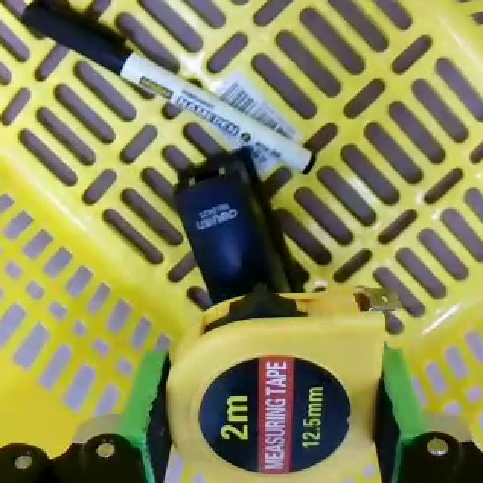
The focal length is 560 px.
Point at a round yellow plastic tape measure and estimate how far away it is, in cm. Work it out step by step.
Pixel: (271, 393)
Edges: (168, 391), (377, 391)
Apparent span = 377 - 168 = 209 px
True span ≈ 4.9 cm
Depth = focal length × true span / apparent span = 560 × 4.9 / 209 = 13.1 cm
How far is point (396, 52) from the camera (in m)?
0.222
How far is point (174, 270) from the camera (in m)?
0.255
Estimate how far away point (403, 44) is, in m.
0.221
